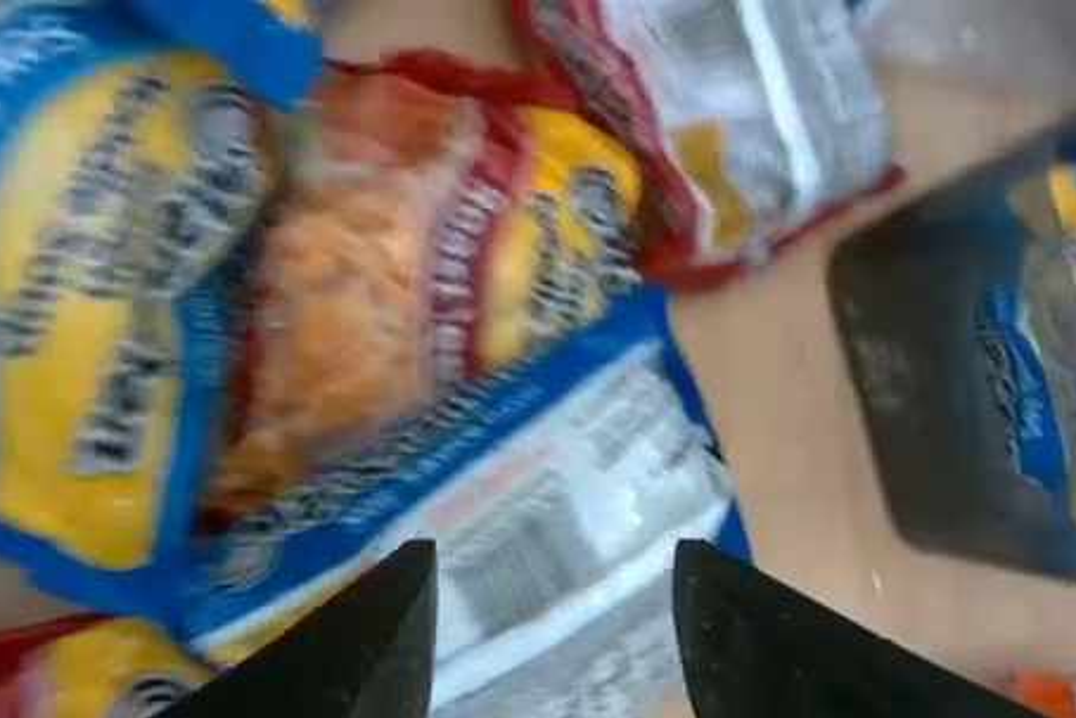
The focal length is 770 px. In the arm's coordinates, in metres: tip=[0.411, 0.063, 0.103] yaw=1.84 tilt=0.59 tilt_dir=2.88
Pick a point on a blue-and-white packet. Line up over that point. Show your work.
Blue-and-white packet: pixel (498, 581)
Spot straight below the gripper: (454, 563)
Error right in the picture ≈ 0.010 m
Error up in the picture ≈ -0.004 m
Picture right, in the arm's axes = (cos(yaw), sin(yaw)) = (cos(1.84), sin(1.84)) = (-0.266, 0.964)
Picture up, in the arm's axes = (-sin(yaw), cos(yaw)) = (-0.964, -0.266)
Move = error right × picture right + error up × picture up = 0.010 × (-0.266, 0.964) + (-0.004) × (-0.964, -0.266) = (0.001, 0.011) m
Goal = tip + move = (0.411, 0.063) + (0.001, 0.011) = (0.412, 0.074) m
Distance to move = √(0.001² + 0.011²) = 0.011 m
Lined up already (within 0.02 m)? 0.011 < 0.02, so yes
